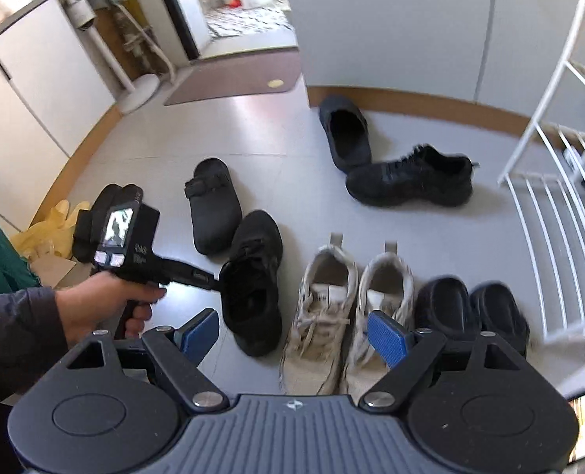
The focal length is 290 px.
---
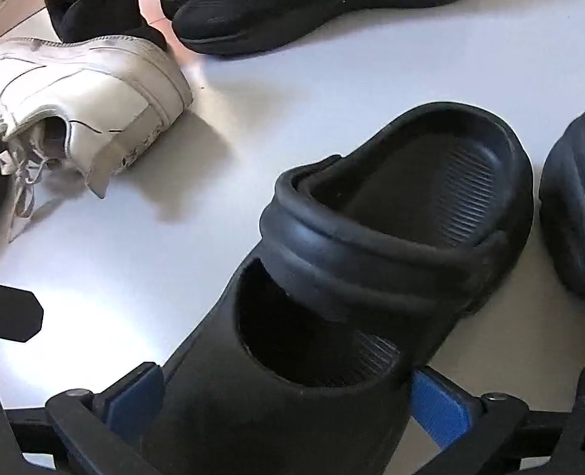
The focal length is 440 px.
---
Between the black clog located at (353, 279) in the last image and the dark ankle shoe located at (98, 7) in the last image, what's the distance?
39.1 cm

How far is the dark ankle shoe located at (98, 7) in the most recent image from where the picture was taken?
35.2 cm

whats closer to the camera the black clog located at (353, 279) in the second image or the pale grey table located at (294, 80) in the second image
The black clog

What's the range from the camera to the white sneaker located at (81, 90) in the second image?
28.1 cm

